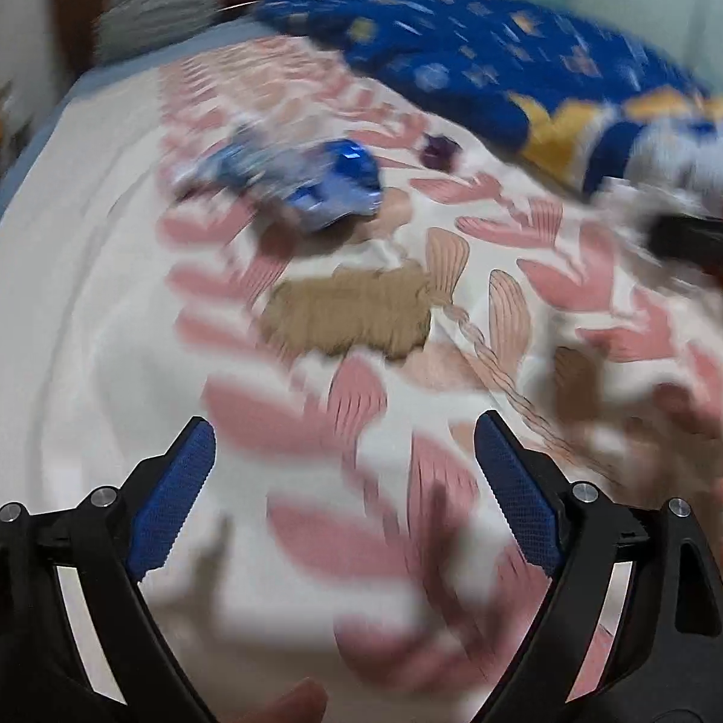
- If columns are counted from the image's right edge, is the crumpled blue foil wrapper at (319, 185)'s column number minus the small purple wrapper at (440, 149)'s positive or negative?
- positive
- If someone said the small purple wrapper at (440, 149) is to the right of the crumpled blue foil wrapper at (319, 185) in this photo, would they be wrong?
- no
